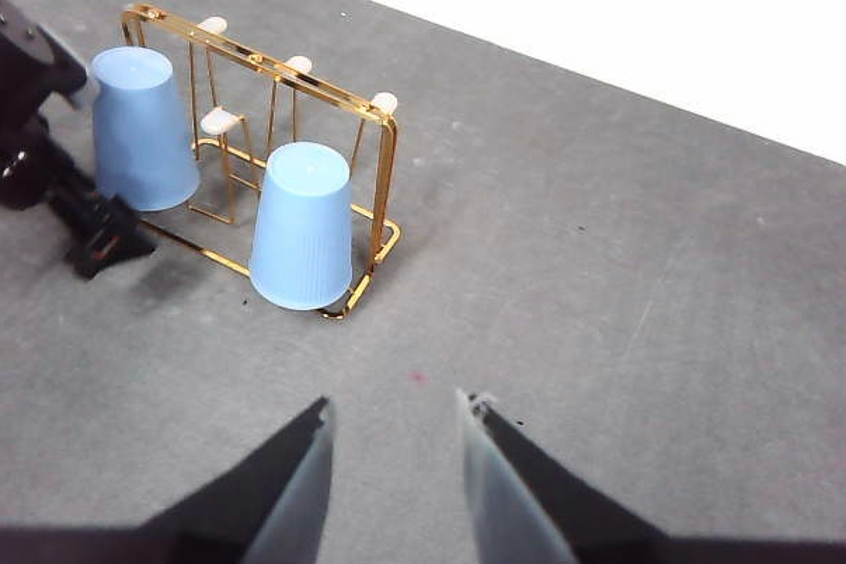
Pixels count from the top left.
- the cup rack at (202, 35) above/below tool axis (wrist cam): Up by 3.0 inches
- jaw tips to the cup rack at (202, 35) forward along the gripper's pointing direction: 14.9 inches
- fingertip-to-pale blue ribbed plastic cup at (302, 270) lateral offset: Left by 3.0 inches
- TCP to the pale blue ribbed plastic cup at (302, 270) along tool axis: 12.5 inches
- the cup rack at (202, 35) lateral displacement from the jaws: Left by 5.8 inches
